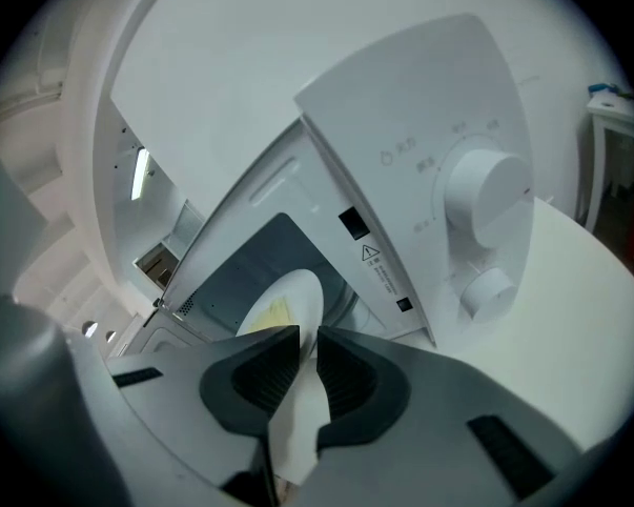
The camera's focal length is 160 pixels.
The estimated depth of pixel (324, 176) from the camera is 83 millimeters.
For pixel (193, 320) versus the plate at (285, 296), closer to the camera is the plate at (285, 296).
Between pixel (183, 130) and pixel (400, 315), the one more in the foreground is pixel (400, 315).
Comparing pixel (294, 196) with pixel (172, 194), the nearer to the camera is pixel (294, 196).
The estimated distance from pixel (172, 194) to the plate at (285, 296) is 4116 millimeters.
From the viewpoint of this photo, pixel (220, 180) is 479 millimeters away.
